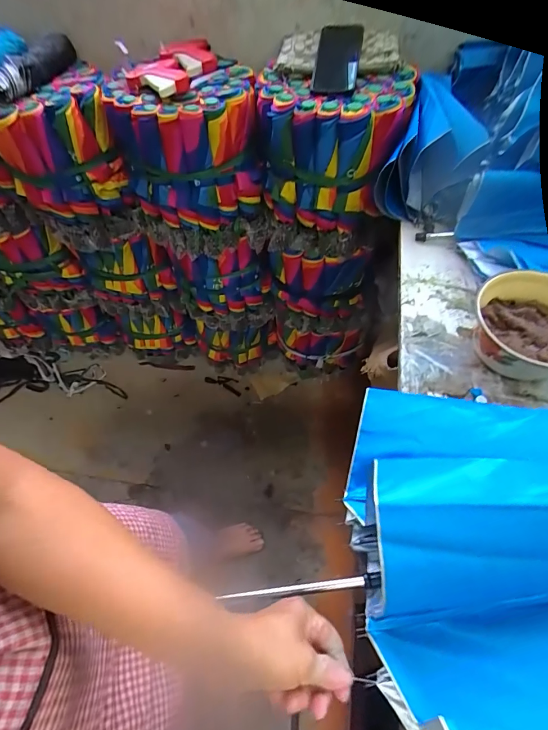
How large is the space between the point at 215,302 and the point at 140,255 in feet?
0.759

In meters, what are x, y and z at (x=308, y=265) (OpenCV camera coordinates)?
(0.081, -0.233, 0.859)

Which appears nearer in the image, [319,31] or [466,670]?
[466,670]

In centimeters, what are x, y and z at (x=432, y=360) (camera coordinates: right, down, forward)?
(21.1, -0.6, 48.7)

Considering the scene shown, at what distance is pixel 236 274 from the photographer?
0.946 m

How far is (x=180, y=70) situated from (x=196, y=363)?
3.069ft

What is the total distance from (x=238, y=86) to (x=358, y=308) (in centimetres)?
56.9

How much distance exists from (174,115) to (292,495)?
0.997m

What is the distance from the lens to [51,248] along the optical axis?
1054mm

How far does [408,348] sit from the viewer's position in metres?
0.499

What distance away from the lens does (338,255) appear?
0.820m

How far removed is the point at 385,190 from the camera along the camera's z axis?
23.71 inches

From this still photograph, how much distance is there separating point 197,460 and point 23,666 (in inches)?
38.61

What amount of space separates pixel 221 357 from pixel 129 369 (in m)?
0.428

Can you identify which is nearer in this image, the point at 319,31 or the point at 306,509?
the point at 319,31

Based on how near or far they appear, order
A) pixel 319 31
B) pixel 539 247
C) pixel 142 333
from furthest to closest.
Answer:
1. pixel 142 333
2. pixel 319 31
3. pixel 539 247

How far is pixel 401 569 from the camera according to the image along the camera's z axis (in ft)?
0.936

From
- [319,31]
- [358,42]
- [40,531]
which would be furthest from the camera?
[358,42]

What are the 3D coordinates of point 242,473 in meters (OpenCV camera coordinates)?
(-0.101, 0.351, 1.187)

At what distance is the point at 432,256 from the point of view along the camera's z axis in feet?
1.936

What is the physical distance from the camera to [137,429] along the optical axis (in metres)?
1.309

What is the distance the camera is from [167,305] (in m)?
1.147
